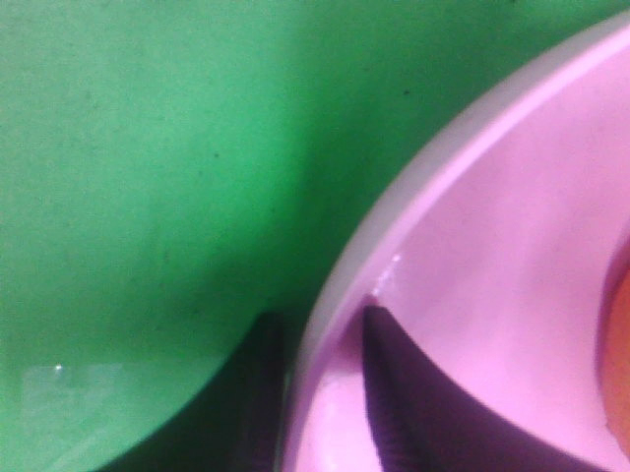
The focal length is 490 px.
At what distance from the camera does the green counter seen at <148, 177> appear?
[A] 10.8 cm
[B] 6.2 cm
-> [A] 10.8 cm
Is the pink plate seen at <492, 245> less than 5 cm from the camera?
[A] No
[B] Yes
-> [A] No
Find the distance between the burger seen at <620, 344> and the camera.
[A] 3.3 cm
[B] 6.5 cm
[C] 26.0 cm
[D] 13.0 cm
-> [D] 13.0 cm
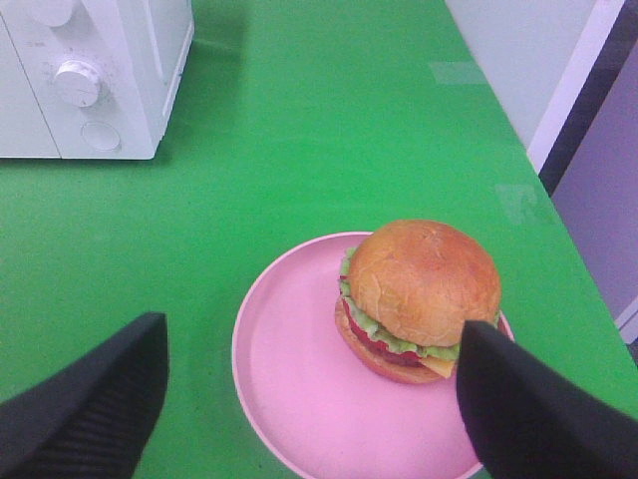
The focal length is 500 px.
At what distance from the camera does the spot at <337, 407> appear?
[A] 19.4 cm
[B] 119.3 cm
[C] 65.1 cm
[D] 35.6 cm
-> [D] 35.6 cm
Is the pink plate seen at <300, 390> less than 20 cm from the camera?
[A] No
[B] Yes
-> [A] No
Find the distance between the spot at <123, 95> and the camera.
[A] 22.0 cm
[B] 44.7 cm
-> [B] 44.7 cm
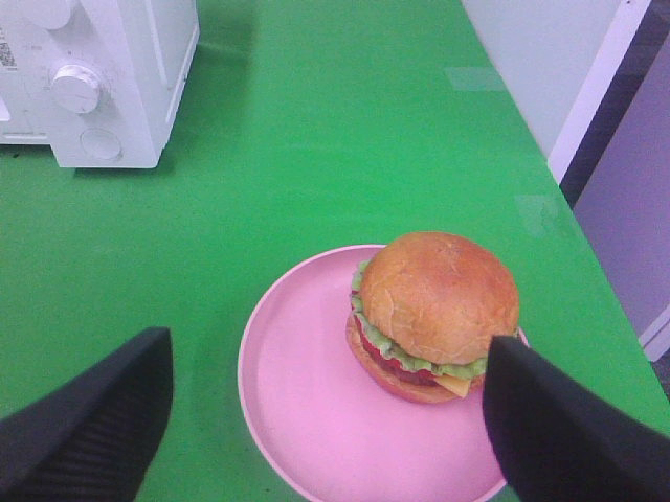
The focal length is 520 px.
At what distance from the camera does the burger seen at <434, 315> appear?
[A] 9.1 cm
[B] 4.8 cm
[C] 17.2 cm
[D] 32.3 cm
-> [D] 32.3 cm
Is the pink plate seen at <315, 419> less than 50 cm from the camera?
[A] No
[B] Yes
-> [B] Yes
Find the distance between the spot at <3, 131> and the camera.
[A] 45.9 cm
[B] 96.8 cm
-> [A] 45.9 cm
